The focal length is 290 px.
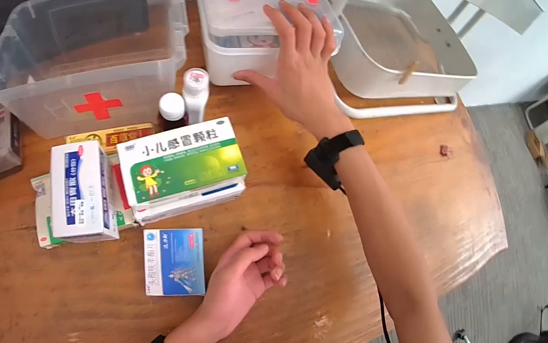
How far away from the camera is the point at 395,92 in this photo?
487mm

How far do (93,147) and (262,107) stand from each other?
0.902 feet

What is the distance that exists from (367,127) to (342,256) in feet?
0.777

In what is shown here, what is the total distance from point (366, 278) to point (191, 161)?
1.079ft

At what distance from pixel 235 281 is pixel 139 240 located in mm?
149

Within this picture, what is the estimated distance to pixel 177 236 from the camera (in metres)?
0.345

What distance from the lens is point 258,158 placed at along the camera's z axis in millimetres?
427

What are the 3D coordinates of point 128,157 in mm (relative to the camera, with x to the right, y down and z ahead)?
(-163, -15, 292)

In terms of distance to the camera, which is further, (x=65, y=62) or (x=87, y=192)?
(x=65, y=62)

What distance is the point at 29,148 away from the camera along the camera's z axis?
1.073ft

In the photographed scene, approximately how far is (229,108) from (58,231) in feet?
1.012

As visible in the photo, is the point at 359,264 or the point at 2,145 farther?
the point at 359,264

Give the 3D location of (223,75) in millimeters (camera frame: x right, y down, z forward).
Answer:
(-75, -148, 416)

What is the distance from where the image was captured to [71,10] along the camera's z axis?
0.296m

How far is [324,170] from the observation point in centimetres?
39.7

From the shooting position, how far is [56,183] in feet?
0.775

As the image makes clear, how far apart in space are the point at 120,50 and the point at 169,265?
0.385 m

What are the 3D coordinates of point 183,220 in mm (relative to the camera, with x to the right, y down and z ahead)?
(-124, 69, 375)

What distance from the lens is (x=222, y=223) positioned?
1.271 feet

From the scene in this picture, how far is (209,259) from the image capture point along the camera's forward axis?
377mm
